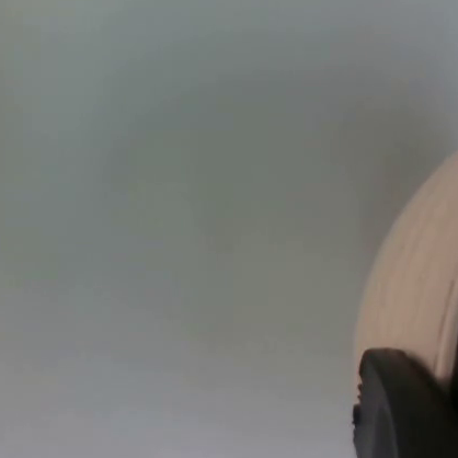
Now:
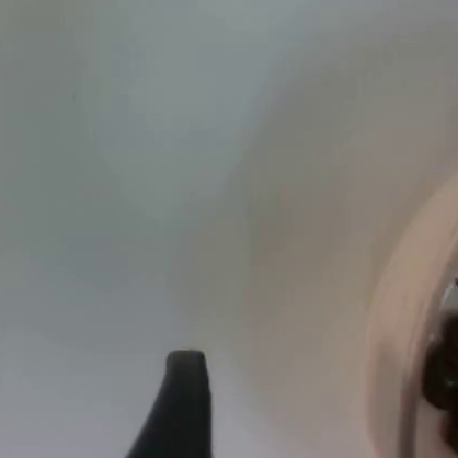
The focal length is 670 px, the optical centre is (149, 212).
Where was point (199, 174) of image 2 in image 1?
[140, 255]
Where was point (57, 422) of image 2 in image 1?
[30, 449]
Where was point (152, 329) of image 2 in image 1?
[105, 374]
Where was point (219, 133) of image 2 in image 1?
[154, 224]
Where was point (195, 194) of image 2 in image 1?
[137, 270]
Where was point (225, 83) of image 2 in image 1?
[158, 189]
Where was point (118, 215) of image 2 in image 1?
[79, 286]
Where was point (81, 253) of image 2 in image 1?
[51, 315]
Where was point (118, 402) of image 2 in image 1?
[78, 432]
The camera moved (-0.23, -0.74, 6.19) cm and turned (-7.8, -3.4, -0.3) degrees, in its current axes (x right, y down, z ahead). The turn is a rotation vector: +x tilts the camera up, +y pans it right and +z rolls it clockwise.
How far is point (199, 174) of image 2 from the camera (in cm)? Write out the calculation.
Same point in image 1: (140, 255)
Lens distortion: small
Without the rotation = (140, 255) rotated by (7.8, 3.4, 0.3) degrees = (180, 164)
Shift in x = 180 - 199 = -19 px
Pixels from centre = 180 - 149 = 31 px
Depth = (focal length * move right - pixels from centre * move ahead) / shift = (670 * (-0.23) - 31 * 6.19) / (-19) = (-154.1 - 191.89) / (-19) = -345.99 / (-19) = 18.2 cm
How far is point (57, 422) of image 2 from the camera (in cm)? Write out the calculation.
Same point in image 1: (30, 449)
Lens distortion: small
Without the rotation = (30, 449) rotated by (7.8, 3.4, 0.3) degrees = (73, 348)
Shift in y = 348 - 422 = -74 px
Pixels from centre = 348 - 212 = 136 px
Depth = (focal length * move down - pixels from centre * move ahead) / shift = (670 * (-0.74) - 136 * 6.19) / (-74) = (-495.8 - 841.84) / (-74) = -1337.64 / (-74) = 18.1 cm
